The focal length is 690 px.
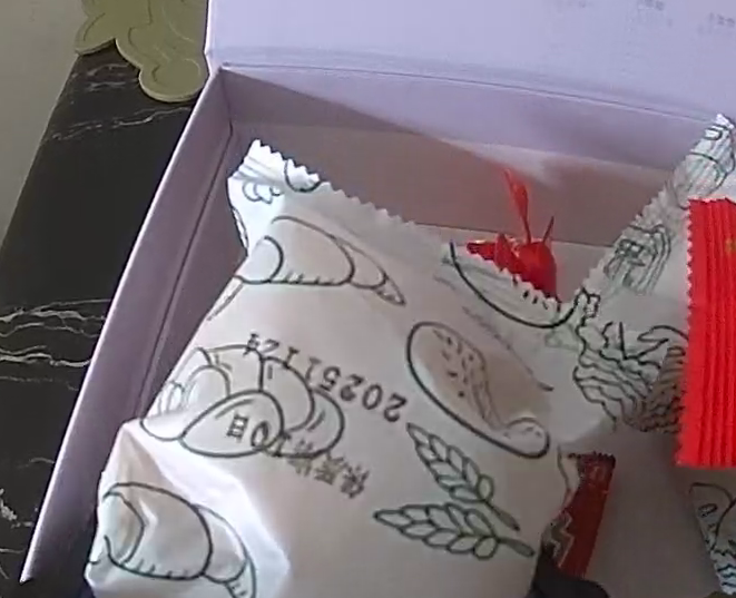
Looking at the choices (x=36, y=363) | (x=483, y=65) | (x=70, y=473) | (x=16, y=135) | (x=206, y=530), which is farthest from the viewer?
(x=16, y=135)

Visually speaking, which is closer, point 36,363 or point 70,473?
point 70,473

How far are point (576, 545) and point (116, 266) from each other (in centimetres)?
15.5

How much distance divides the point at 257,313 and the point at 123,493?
0.03 meters

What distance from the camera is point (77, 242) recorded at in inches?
8.24

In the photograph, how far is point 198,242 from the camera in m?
0.16

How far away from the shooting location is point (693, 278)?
0.338 feet

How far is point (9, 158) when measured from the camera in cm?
47.9

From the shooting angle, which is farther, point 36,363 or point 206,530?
point 36,363

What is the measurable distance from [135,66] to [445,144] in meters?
0.15

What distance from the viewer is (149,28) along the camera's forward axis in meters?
0.28

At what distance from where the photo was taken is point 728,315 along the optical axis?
0.310ft

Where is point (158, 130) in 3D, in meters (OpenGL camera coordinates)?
(-0.076, 0.063, -0.239)

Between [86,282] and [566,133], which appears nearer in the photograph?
[566,133]

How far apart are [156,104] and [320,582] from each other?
0.22m

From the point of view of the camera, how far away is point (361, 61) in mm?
166

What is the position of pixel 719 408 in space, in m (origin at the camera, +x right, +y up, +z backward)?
(0.049, -0.015, -0.086)

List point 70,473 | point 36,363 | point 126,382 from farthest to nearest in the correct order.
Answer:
point 36,363 → point 126,382 → point 70,473

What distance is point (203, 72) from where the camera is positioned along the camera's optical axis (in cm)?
25.4

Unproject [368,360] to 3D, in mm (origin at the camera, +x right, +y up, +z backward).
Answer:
(0, -8, -94)

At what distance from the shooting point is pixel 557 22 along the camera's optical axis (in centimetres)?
15.8

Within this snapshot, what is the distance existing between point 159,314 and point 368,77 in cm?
7.8

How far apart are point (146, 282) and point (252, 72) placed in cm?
6.6
